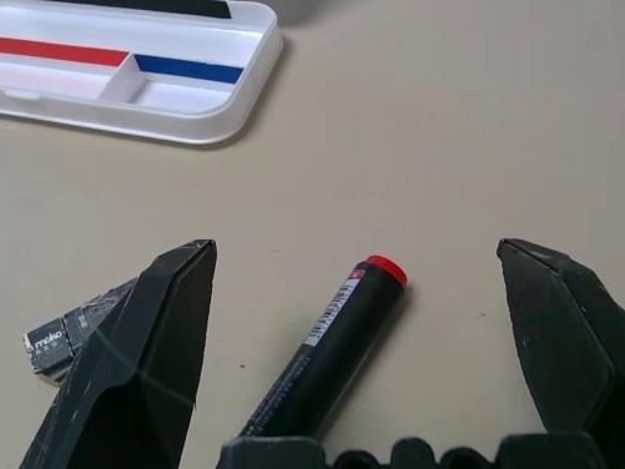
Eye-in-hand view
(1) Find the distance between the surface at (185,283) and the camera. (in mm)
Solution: 98 mm.
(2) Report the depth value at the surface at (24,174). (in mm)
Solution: 208 mm.
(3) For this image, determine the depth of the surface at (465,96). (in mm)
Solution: 210 mm.
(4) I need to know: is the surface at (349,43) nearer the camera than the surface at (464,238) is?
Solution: No.
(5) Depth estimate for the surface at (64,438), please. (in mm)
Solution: 67 mm.
